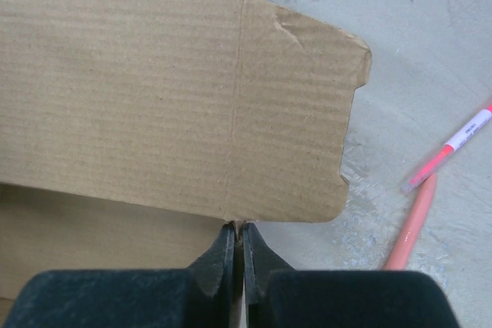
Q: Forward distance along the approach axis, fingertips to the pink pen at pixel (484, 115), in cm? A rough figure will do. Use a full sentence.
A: The along-axis distance from the fingertips to the pink pen at pixel (484, 115) works out to 12 centimetres.
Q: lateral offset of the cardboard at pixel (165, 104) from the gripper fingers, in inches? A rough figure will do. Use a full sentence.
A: Compared with the fingertips, the cardboard at pixel (165, 104) sits off to the side by 1 inch to the left.
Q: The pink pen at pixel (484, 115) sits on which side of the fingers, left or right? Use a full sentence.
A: From the hand's current position, the pink pen at pixel (484, 115) is to the right.
